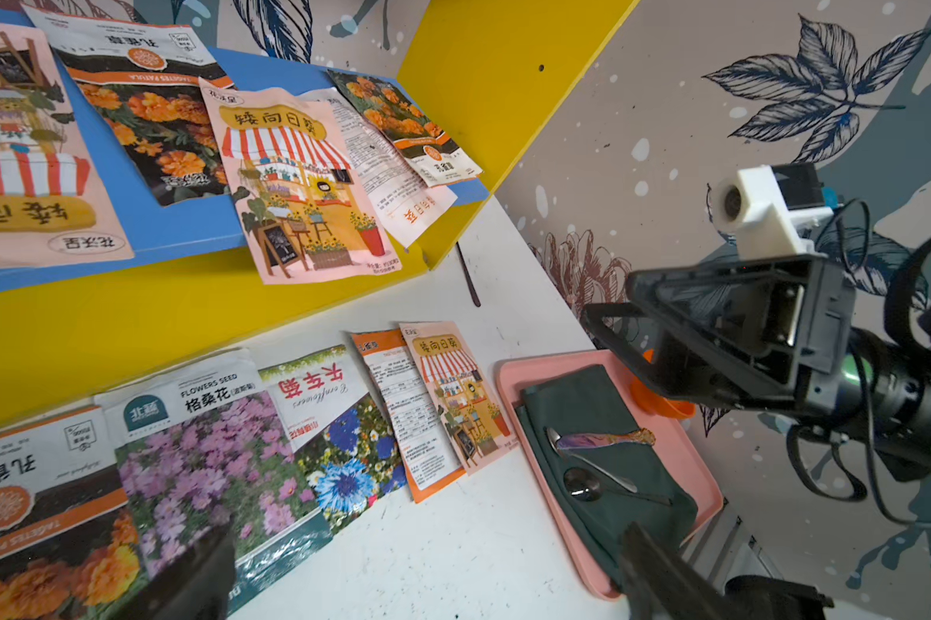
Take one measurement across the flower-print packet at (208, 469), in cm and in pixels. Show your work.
Physical size ~ 17.1 cm
Opposite edges: (170, 371), (256, 594)
Size in pixels = sqrt((256 - 170)**2 + (594 - 371)**2) = 239 px
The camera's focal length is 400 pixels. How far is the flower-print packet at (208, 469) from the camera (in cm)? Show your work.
Distance = focal length * physical size / size in pixels = 400 * 17.1 / 239 = 28.6 cm
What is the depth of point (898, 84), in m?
0.473
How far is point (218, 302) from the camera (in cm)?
37.4
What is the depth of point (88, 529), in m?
0.251
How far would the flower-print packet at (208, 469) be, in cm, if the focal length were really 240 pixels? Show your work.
Distance = focal length * physical size / size in pixels = 240 * 17.1 / 239 = 17.2 cm
